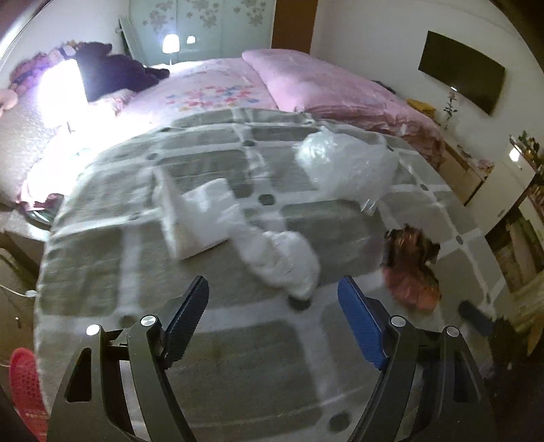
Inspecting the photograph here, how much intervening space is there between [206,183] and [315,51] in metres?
4.384

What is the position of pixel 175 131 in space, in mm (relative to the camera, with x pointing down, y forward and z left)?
(-144, 273, 148)

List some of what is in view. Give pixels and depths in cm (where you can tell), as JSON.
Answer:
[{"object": "red basket", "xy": [26, 391]}, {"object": "white box", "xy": [197, 218], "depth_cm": 16.5}, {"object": "crumpled white tissue", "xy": [282, 258], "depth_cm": 13.5}]

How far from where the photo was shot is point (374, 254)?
0.174 metres

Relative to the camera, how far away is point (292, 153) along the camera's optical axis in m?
0.252

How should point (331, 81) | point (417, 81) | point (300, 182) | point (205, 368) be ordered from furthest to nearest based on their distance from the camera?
1. point (417, 81)
2. point (331, 81)
3. point (300, 182)
4. point (205, 368)

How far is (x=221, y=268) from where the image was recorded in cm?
15.2

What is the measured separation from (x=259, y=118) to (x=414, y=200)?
287 millimetres

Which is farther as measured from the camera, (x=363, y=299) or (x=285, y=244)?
(x=285, y=244)

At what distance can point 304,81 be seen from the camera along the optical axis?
0.613 metres

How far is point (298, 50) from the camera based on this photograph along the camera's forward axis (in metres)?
2.754

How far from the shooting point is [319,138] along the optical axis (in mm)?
182

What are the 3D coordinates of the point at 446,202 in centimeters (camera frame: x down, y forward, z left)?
(-3.8, 25.0, -28.1)

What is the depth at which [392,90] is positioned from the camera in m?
1.722

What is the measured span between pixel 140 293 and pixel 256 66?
1.401m

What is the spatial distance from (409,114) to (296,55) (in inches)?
46.17

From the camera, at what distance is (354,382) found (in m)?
0.108

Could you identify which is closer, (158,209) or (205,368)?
(205,368)
